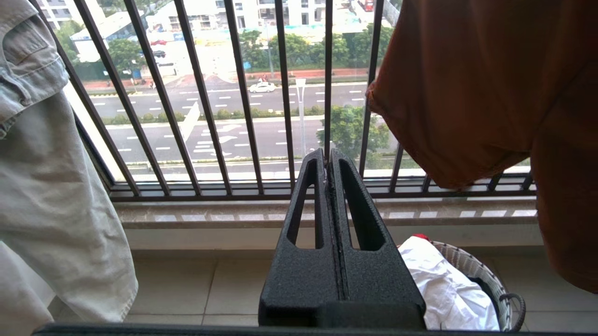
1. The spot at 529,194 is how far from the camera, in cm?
96.0 centimeters
